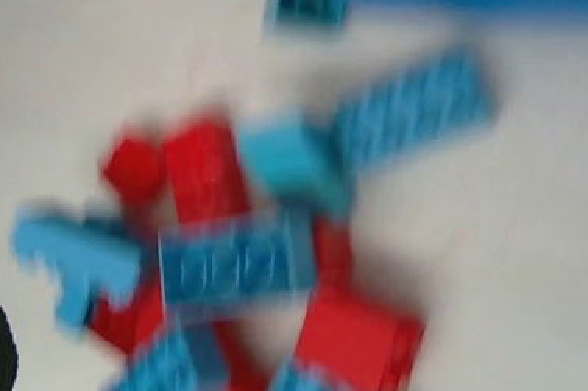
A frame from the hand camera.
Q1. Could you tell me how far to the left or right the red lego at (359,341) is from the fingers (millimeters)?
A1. 20 mm to the right.

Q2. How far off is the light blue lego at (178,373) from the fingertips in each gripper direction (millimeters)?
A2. 55 mm to the left; 140 mm down; 112 mm forward.

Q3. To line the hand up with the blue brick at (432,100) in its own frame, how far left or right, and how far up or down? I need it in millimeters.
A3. 51 mm to the right; 36 mm down.

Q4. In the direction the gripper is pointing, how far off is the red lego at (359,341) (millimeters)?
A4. Approx. 106 mm.

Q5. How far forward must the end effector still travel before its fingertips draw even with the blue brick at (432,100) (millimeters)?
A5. Approx. 161 mm.

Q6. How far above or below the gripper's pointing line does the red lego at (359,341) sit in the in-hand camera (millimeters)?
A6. 115 mm down.

